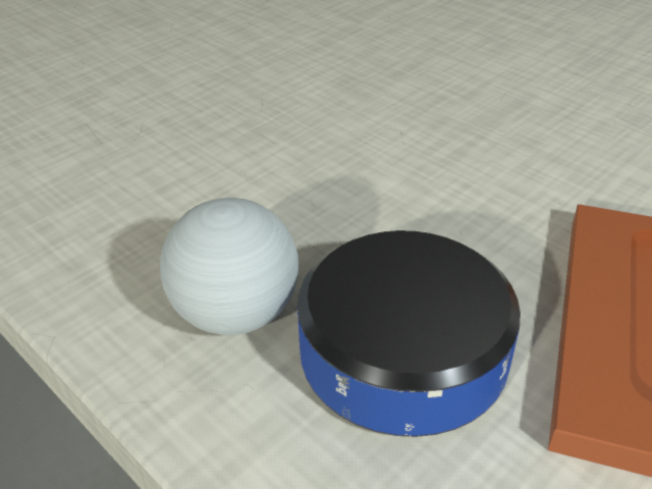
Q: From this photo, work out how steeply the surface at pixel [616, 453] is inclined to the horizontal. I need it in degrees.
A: 90°
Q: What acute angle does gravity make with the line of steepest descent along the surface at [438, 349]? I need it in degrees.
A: 90°
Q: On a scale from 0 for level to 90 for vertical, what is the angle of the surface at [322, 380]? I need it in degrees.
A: 90°
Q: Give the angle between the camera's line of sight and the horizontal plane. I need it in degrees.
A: 40°
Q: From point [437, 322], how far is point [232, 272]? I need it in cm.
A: 8 cm
